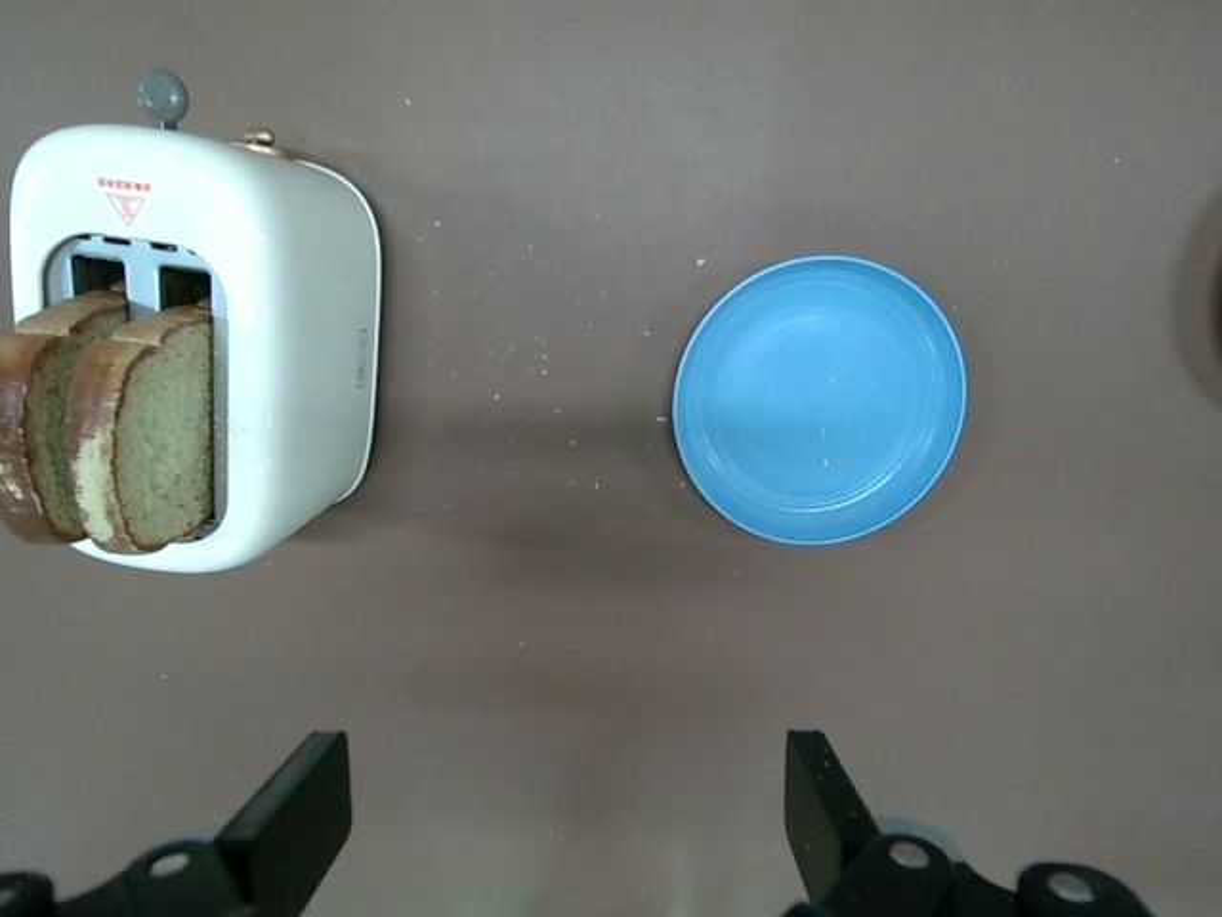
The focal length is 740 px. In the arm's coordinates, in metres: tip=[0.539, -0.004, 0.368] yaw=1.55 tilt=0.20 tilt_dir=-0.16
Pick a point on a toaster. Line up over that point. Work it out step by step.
Toaster: pixel (176, 214)
Going straight down, the gripper lands at: (616, 403)
Gap right in the picture ≈ -0.198 m
Gap up in the picture ≈ 0.125 m
Picture right, in the arm's axes = (cos(yaw), sin(yaw)) = (cos(1.55), sin(1.55)) = (0.021, 1.000)
Picture up, in the arm's axes = (-sin(yaw), cos(yaw)) = (-1.000, 0.021)
Move = gap right × picture right + gap up × picture up = -0.198 × (0.021, 1.000) + 0.125 × (-1.000, 0.021) = (-0.129, -0.195) m
Goal = tip + move = (0.539, -0.004) + (-0.129, -0.195) = (0.410, -0.199) m
Length of the move = √((-0.129)² + (-0.195)²) = 0.234 m
Already lined up (within 0.02 m)? 0.234 ≥ 0.02, so no
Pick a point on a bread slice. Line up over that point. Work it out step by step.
Bread slice: pixel (142, 386)
Going straight down, the gripper lands at: (616, 403)
Gap right in the picture ≈ -0.195 m
Gap up in the picture ≈ 0.054 m
Picture right, in the arm's axes = (cos(yaw), sin(yaw)) = (cos(1.55), sin(1.55)) = (0.021, 1.000)
Picture up, in the arm's axes = (-sin(yaw), cos(yaw)) = (-1.000, 0.021)
Move = gap right × picture right + gap up × picture up = -0.195 × (0.021, 1.000) + 0.054 × (-1.000, 0.021) = (-0.058, -0.194) m
Goal = tip + move = (0.539, -0.004) + (-0.058, -0.194) = (0.481, -0.198) m
Length of the move = √((-0.058)² + (-0.194)²) = 0.202 m
Already lined up (within 0.02 m)? 0.202 ≥ 0.02, so no
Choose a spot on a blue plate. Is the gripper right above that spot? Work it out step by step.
Blue plate: pixel (821, 386)
Going straight down, the gripper lands at: (616, 403)
Gap right in the picture ≈ 0.143 m
Gap up in the picture ≈ 0.011 m
Picture right, in the arm's axes = (cos(yaw), sin(yaw)) = (cos(1.55), sin(1.55)) = (0.021, 1.000)
Picture up, in the arm's axes = (-sin(yaw), cos(yaw)) = (-1.000, 0.021)
Move = gap right × picture right + gap up × picture up = 0.143 × (0.021, 1.000) + 0.011 × (-1.000, 0.021) = (-0.008, 0.143) m
Goal = tip + move = (0.539, -0.004) + (-0.008, 0.143) = (0.531, 0.139) m
Length of the move = √((-0.008)² + 0.143²) = 0.143 m
Lined up (within 0.02 m)? 0.143 ≥ 0.02, so no
